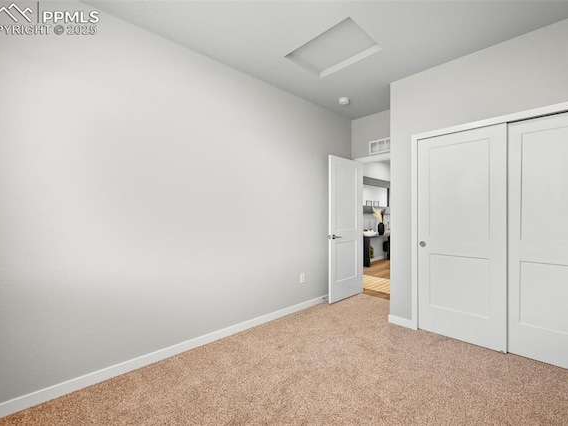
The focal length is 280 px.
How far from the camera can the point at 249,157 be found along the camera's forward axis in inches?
119

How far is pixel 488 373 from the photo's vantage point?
204cm

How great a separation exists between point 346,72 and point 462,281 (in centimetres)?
243

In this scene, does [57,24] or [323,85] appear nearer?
[57,24]

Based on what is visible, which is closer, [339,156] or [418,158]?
[418,158]

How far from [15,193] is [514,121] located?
3.77 m

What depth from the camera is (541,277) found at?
221 cm

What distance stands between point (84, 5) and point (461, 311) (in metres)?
4.01

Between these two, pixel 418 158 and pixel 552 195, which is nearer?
pixel 552 195

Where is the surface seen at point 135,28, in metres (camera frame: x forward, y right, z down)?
(2.26, -1.18, -1.47)

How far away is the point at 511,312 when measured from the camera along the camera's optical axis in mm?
2350

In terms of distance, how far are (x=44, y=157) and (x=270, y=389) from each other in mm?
2163

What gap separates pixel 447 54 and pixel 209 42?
7.28ft

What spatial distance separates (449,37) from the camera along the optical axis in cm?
233

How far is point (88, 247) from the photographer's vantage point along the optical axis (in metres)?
2.05

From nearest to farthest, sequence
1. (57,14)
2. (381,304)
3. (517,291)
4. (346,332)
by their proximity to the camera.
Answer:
(57,14) < (517,291) < (346,332) < (381,304)

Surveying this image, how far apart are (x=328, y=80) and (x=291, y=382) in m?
2.98

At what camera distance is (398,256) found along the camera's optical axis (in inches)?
121

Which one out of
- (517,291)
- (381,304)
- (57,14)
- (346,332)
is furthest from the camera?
(381,304)

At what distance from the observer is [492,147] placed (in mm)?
2433

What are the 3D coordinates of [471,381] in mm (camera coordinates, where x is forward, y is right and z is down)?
(1947, 1354, 1213)

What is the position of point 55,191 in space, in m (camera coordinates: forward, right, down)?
(1.92, -1.53, -0.14)

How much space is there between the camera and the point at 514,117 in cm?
230
